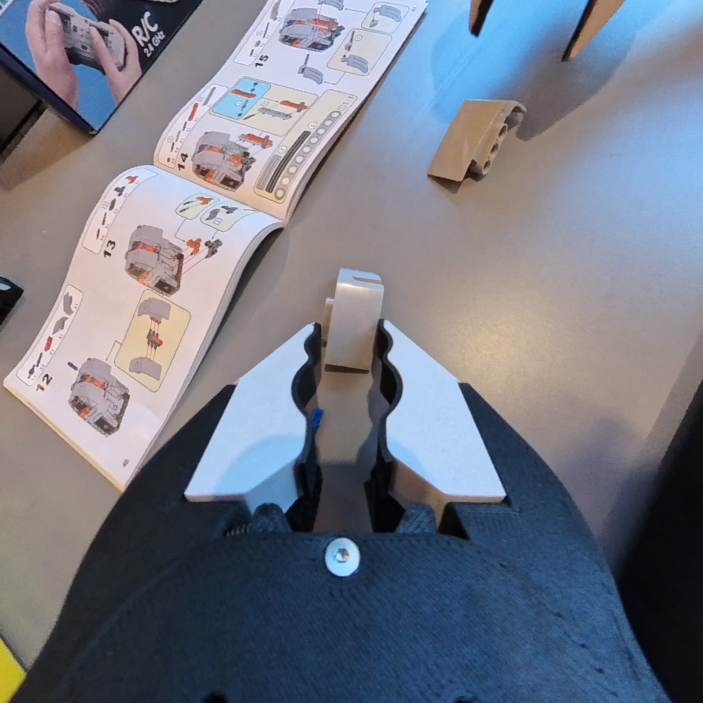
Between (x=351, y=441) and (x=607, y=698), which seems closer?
(x=607, y=698)

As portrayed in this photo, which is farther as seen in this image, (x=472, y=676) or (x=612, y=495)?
(x=612, y=495)

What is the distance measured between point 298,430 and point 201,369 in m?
0.122

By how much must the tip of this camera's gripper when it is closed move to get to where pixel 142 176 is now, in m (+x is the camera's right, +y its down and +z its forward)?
(-0.141, -0.104, 0.047)

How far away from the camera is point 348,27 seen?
20.9cm

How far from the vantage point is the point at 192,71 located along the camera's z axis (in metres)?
0.235

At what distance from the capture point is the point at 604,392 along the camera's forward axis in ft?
0.432

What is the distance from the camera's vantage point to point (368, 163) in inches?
7.23

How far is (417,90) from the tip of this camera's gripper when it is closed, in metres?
0.162

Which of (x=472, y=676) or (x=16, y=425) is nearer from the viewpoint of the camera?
(x=472, y=676)

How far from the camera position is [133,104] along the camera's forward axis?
240 mm

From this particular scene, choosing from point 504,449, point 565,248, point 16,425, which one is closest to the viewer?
point 504,449

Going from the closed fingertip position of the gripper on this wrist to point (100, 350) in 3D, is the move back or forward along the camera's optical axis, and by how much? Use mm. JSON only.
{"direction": "forward", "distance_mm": 35}

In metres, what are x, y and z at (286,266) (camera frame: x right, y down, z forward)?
(-0.039, -0.051, 0.179)

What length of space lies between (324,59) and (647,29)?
19.1 cm

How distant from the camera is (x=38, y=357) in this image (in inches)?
7.80

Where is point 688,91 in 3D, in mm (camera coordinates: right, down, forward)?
(175, -135, 153)

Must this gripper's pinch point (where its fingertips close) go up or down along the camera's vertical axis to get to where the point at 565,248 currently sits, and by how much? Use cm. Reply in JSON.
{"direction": "up", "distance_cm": 3.8}

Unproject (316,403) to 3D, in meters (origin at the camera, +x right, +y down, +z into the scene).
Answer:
(-0.018, 0.027, 0.156)

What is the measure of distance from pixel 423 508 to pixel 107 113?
356mm

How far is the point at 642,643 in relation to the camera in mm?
99

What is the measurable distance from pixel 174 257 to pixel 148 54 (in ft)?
0.674

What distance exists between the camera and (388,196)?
176 millimetres

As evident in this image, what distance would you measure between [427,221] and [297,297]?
8.6 centimetres

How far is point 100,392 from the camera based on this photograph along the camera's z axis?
182mm

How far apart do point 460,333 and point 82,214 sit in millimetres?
286

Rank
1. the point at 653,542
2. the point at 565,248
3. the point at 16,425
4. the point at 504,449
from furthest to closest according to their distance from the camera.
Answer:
the point at 16,425 > the point at 565,248 > the point at 653,542 > the point at 504,449
